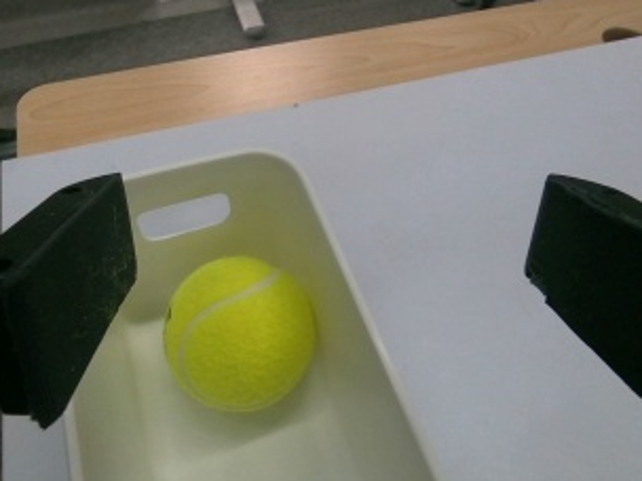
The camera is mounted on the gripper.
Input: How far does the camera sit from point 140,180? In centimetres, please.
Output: Around 18.1 cm.
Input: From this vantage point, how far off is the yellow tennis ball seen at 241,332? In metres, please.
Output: Around 0.186 m.
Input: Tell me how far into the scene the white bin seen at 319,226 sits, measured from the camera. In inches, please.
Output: Around 6.7 in.
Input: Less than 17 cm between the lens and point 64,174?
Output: No.
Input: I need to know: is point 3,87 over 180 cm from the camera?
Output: No.
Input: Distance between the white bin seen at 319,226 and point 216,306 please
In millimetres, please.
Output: Around 58 mm.
